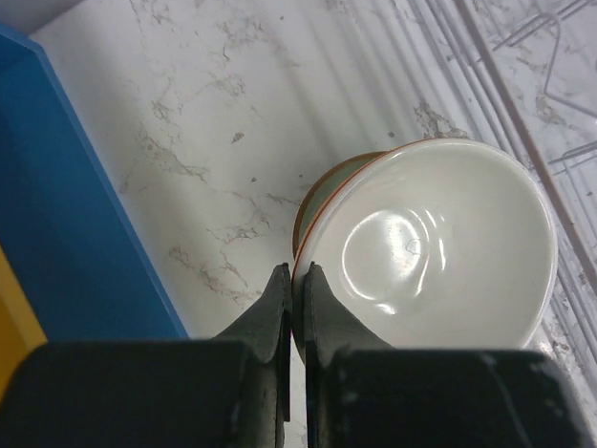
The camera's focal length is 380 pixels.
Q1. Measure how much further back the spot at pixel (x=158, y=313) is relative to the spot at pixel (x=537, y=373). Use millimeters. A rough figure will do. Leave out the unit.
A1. 287

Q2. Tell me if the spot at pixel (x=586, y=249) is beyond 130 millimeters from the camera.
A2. yes

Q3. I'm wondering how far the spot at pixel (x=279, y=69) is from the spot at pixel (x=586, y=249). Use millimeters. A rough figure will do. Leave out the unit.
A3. 283

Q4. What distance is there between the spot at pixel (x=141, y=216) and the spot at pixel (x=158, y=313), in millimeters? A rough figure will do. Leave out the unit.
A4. 85

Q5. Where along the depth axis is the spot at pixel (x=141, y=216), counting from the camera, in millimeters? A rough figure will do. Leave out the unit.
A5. 328

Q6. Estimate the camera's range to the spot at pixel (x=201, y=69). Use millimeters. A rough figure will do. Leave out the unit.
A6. 316

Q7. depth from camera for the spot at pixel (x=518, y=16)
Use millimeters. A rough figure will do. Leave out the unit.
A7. 283

